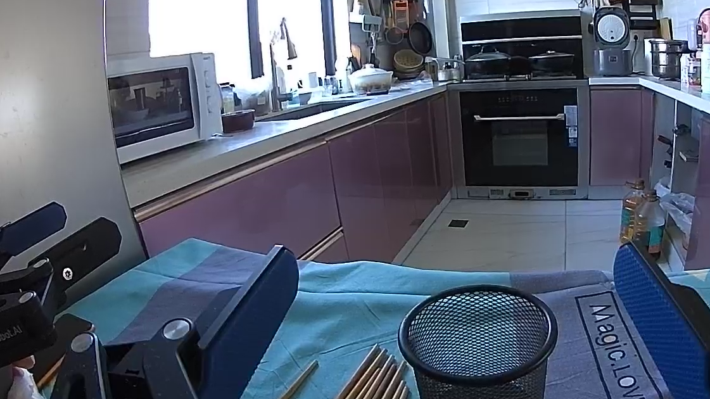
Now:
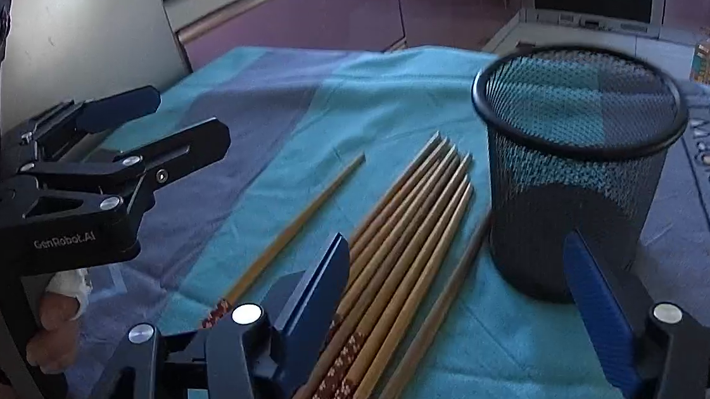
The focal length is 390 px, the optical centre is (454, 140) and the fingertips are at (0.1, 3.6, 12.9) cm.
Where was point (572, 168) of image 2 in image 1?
[473, 390]
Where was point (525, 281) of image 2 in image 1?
out of view
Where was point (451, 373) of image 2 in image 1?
out of view
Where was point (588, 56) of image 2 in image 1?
[486, 295]
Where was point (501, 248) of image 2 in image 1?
out of view
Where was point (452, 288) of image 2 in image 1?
out of view
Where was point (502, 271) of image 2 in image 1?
out of view
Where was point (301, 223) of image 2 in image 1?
out of view
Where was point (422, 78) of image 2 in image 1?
[360, 292]
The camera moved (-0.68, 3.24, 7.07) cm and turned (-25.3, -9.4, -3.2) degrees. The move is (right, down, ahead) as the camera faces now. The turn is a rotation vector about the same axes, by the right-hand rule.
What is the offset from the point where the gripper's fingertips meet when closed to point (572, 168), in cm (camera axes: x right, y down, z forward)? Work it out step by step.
In image 1: (473, 390)
Lens distortion: too large to triangulate
Depth ~ 12.8 cm
Right of the camera = (x - centre x) * depth / focal length = (572 - 454) * 12.8 / 390 = 3.9 cm
Down from the camera = (y - centre y) * depth / focal length = (168 - 140) * 12.8 / 390 = 0.9 cm
Offset = (right, down, depth) - fingertips = (3.9, 0.9, 12.8) - (0.1, 3.6, 12.9) = (3.8, -2.7, -0.1) cm
Is that point where the fingertips would close? no
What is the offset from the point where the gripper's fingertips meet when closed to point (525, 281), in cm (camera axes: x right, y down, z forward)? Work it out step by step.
In image 1: out of view, so can't triangulate
Depth ~ 17.0 cm
Right of the camera ~ 3.3 cm
Down from the camera ~ 6.5 cm
Offset = (right, down, depth) - fingertips = (3.3, 6.5, 17.0) - (0.1, 3.6, 12.9) = (3.2, 2.9, 4.1) cm
Is that point where the fingertips would close? no
